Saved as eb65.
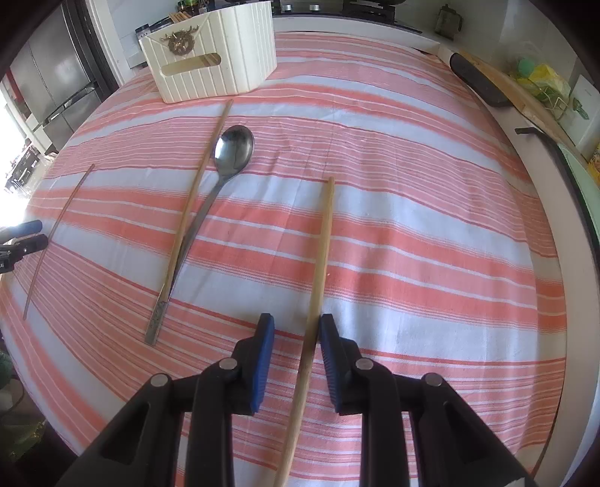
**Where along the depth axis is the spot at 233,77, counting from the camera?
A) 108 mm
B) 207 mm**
B

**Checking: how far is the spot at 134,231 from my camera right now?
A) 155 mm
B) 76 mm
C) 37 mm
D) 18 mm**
A

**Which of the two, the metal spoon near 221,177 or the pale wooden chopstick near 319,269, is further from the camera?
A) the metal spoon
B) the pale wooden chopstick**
A

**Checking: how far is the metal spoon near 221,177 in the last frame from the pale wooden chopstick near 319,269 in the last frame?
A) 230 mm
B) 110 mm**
B

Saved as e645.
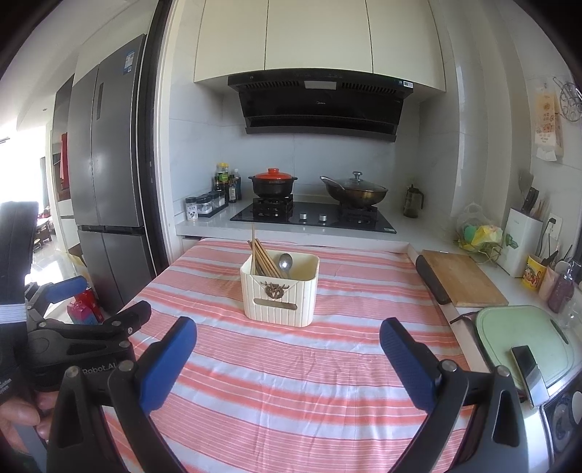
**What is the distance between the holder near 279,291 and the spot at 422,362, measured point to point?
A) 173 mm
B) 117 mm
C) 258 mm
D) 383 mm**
D

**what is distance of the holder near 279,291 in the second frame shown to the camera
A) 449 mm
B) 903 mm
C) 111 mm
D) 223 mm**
A

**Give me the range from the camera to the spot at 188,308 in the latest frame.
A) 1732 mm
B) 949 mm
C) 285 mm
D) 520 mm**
D

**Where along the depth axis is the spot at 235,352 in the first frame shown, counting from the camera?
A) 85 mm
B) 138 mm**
A

